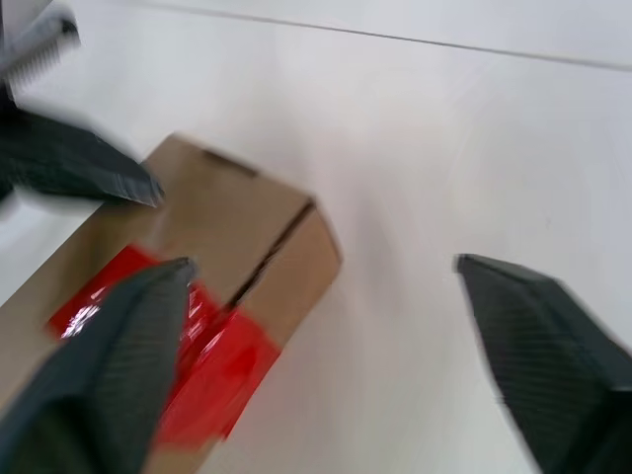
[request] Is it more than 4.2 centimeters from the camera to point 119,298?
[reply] Yes.
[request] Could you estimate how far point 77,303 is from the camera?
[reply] 13 centimeters.
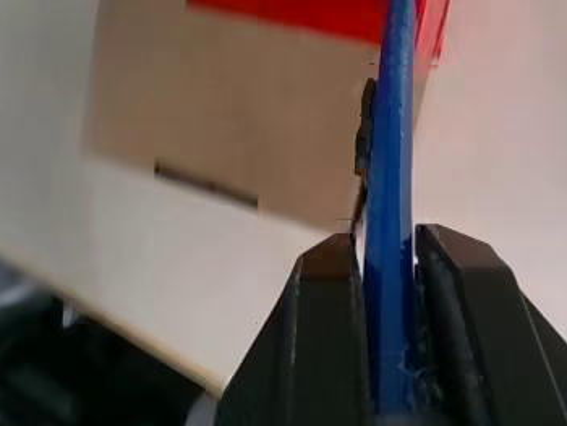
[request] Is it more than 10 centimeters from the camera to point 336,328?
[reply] No.
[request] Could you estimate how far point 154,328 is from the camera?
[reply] 28 centimeters.
